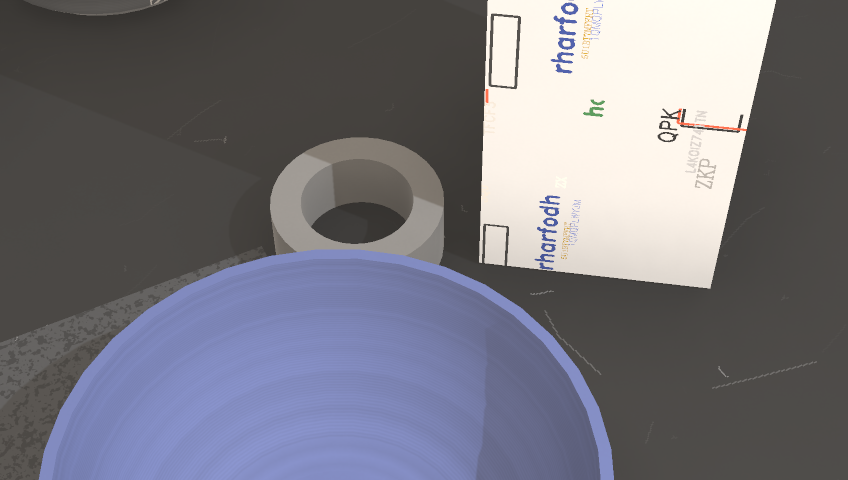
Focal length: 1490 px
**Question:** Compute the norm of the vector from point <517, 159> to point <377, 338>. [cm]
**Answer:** Approximately 6.0 cm.

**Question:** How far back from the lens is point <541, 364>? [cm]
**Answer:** Approximately 36.0 cm.

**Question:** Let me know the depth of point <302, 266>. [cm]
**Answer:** Approximately 37.5 cm.

